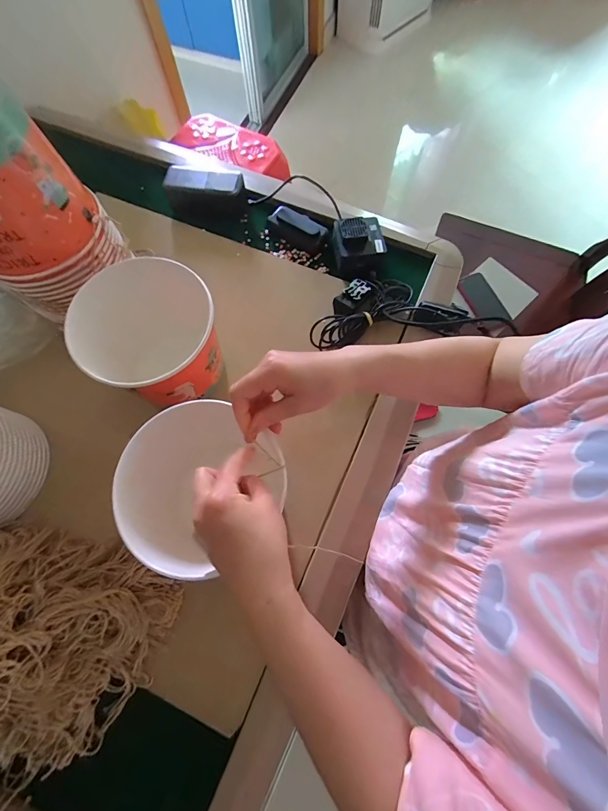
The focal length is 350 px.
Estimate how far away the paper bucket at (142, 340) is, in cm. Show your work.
Endpoints: (63, 335), (217, 335)
Real size ≈ 19.7 cm
Size in pixels = 217 − 63 = 154 px
Depth = focal length × real size / size in pixels = 350 × 19.7 / 154 = 44.8 cm
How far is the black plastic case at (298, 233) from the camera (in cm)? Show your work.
Endpoints: (268, 216), (325, 244)
Real size ≈ 10.9 cm
Size in pixels = √((325 − 268)² + (244 − 216)²) = 64 px
Depth = focal length × real size / size in pixels = 350 × 10.9 / 64 = 59.6 cm
